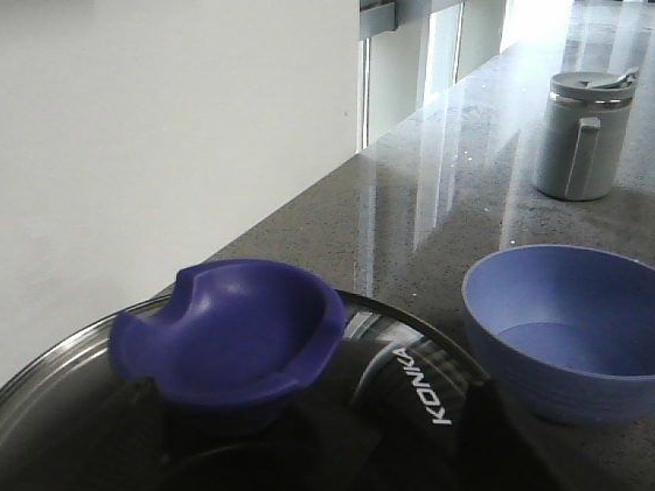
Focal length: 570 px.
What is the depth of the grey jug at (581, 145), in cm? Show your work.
Actual size ≈ 14.1 cm
Opposite edges: (572, 199), (595, 72)
Apparent size = √((595 − 572)² + (199 − 72)²) = 129 px
Distance = focal length × actual size / apparent size = 570 × 14.1 / 129 = 62.3 cm
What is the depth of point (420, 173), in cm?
72.4
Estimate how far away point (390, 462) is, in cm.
15.6
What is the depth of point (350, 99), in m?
0.741
